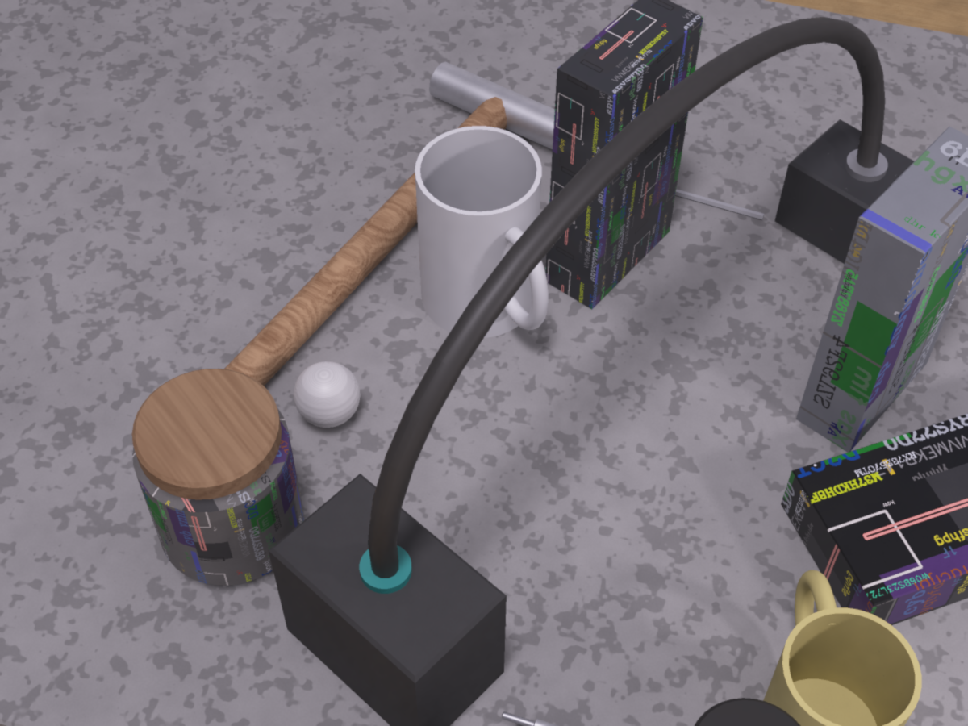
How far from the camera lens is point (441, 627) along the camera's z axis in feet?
2.167

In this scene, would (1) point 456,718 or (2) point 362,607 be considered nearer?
(2) point 362,607

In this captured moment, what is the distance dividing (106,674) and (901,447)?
460mm

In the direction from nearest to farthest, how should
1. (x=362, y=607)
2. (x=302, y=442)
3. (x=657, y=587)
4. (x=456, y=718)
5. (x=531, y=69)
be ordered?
1. (x=362, y=607)
2. (x=456, y=718)
3. (x=657, y=587)
4. (x=302, y=442)
5. (x=531, y=69)

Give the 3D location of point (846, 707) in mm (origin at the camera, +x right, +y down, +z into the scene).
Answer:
(191, 181, 728)

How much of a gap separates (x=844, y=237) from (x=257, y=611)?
0.447 m

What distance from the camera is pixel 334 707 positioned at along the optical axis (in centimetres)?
73.1

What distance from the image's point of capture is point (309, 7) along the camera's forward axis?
42.88 inches

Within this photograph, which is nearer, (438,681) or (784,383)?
(438,681)

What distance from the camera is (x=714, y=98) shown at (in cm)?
102.5

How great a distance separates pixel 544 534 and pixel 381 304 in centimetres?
20.1

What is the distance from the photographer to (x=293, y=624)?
2.431ft

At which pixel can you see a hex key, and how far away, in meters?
(719, 205), 0.953 meters

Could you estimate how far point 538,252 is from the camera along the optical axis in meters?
0.602

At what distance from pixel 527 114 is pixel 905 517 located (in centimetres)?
39.5

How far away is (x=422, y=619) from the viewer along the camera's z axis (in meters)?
0.663

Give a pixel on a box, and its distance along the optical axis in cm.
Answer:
(891, 294), 72.3 cm

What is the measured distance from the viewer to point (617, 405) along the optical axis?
2.797 ft

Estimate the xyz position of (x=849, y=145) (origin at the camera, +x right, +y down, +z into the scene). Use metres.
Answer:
(0.241, -0.143, 0.911)
